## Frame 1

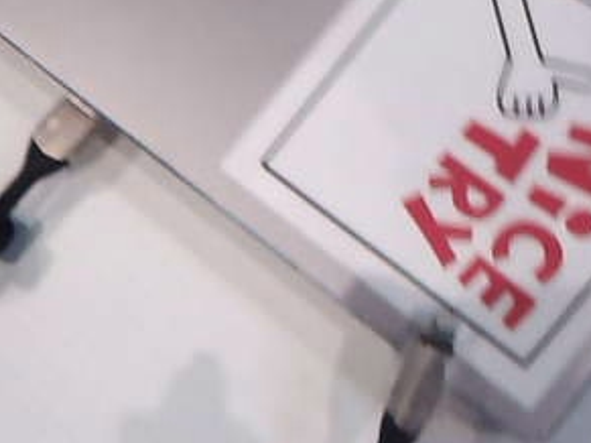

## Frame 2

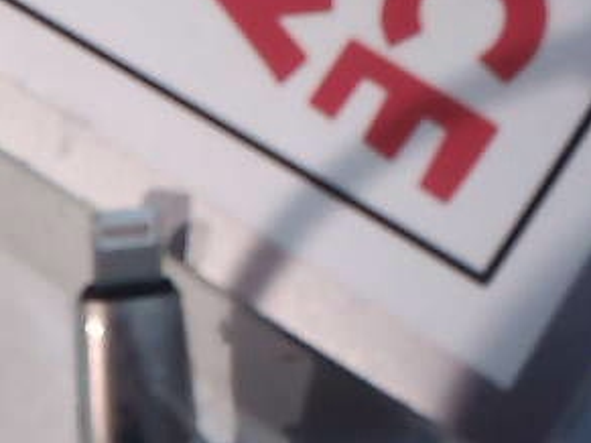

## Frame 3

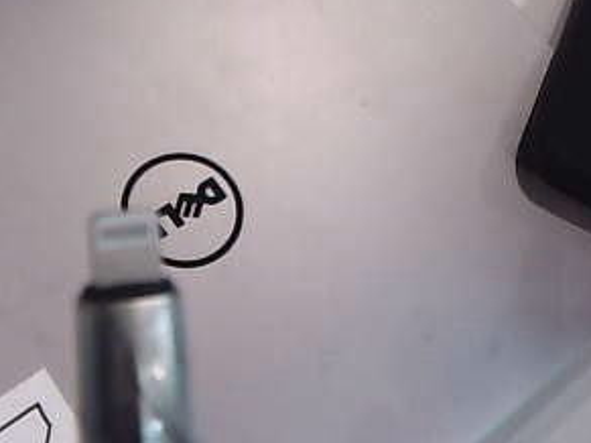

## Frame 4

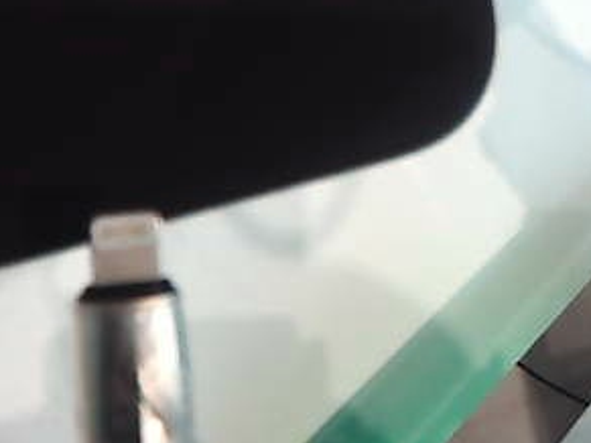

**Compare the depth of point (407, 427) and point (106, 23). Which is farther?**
point (407, 427)

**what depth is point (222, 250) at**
around 0.272 m

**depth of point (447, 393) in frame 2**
around 0.085 m

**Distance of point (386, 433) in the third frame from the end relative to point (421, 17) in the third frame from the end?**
around 0.047 m

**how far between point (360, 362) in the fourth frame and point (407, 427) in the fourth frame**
around 0.027 m

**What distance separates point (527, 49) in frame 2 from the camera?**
around 0.084 m

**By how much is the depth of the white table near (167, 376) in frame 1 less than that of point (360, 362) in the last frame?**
0.056 m

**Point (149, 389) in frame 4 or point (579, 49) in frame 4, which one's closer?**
point (149, 389) in frame 4

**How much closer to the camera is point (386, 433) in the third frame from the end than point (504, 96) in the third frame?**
0.243 m

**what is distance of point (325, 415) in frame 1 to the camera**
around 0.230 m

